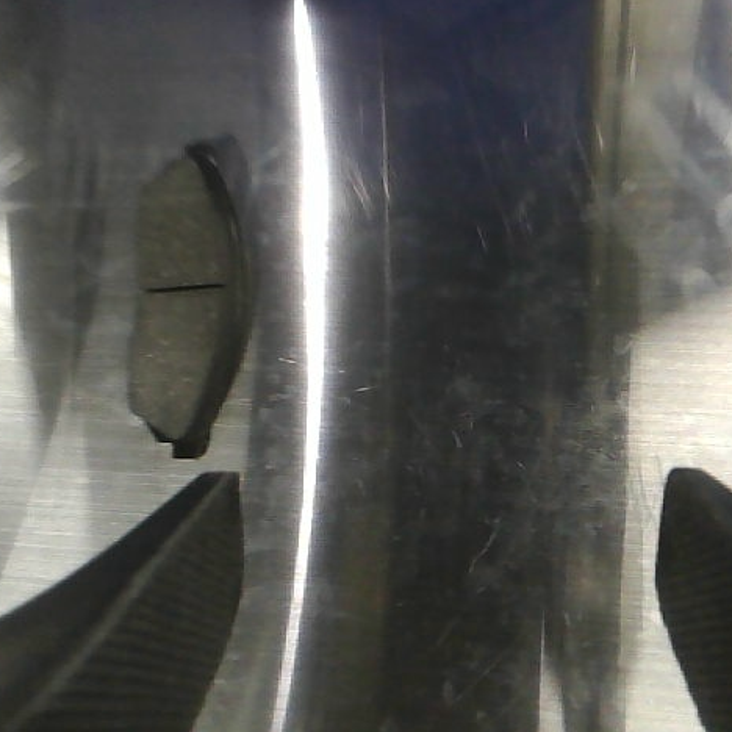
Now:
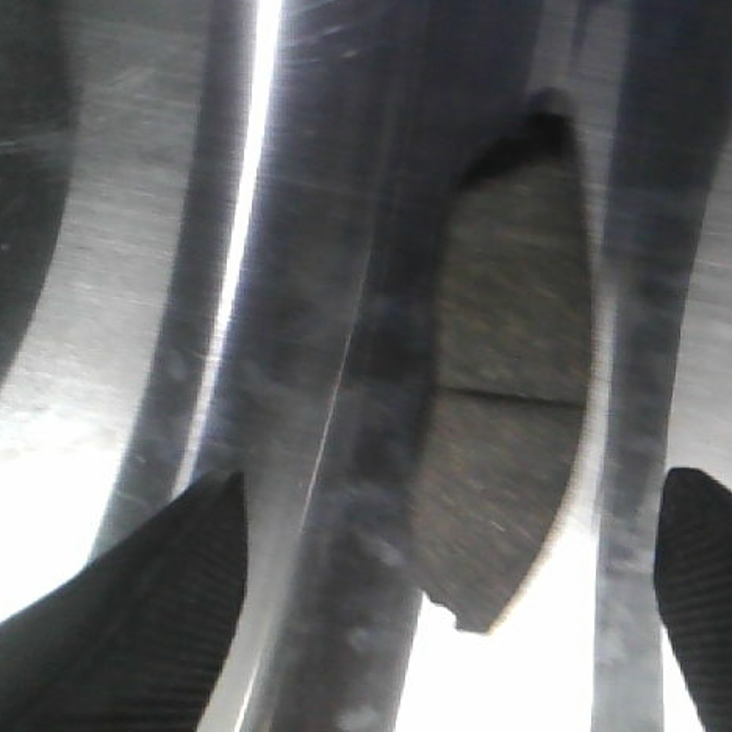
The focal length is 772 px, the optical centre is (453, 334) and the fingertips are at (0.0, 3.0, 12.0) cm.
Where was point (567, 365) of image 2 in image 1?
[209, 262]
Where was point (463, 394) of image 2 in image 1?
[153, 291]
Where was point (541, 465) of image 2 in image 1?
[200, 323]
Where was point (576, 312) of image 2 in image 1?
[210, 231]
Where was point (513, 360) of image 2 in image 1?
[177, 264]
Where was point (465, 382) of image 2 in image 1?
[153, 281]
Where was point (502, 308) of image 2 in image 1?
[169, 236]
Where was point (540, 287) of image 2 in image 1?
[188, 221]
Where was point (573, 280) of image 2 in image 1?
[207, 214]
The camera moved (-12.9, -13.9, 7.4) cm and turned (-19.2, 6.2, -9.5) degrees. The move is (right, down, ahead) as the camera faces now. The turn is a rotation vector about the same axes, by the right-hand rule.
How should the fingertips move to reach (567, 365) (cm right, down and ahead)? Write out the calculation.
Match in image 1: (209, 262)
Lens distortion: small
With the camera's turn undone = (209, 262) rotated by (19.2, -6.2, 9.5) degrees = (122, -83)
Parallax in y = -83 − 365 = -448 px
Pixels from centre = -83 − 334 = -417 px
Depth = (focal length × move down − pixels from centre × move ahead) / parallax = (772 × (-13.9) − (-417) × 7.4) / (-448) = (-10730.8 − (-3085.8)) / (-448) = -7645 / (-448) = 17.1 cm
Right of the camera = (x − centre x) × depth / focal length = (567 − 453) × 17.1 / 772 = 2.5 cm
Down from the camera = (y − centre y) × depth / focal length = (365 − 334) × 17.1 / 772 = 0.7 cm
Offset = (right, down, depth) − fingertips = (2.5, 0.7, 17.1) − (0.0, 3.0, 12.0) = (2.5, -2.3, 5.1) cm
Between the fingers? no
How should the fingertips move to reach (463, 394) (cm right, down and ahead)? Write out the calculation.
Match in image 1: (153, 291)
Lens distortion: small
With the camera's turn undone = (153, 291) rotated by (19.2, -6.2, 9.5) degrees = (54, -60)
Parallax in y = -60 − 394 = -454 px
Pixels from centre = -60 − 334 = -394 px
Depth = (focal length × move down − pixels from centre × move ahead) / parallax = (772 × (-13.9) − (-394) × 7.4) / (-454) = (-10730.8 − (-2915.6)) / (-454) = -7815.2 / (-454) = 17.2 cm
Right of the camera = (x − centre x) × depth / focal length = (463 − 453) × 17.2 / 772 = 0.2 cm
Down from the camera = (y − centre y) × depth / focal length = (394 − 334) × 17.2 / 772 = 1.3 cm
Offset = (right, down, depth) − fingertips = (0.2, 1.3, 17.2) − (0.0, 3.0, 12.0) = (0.2, -1.7, 5.2) cm
Between the fingers? no
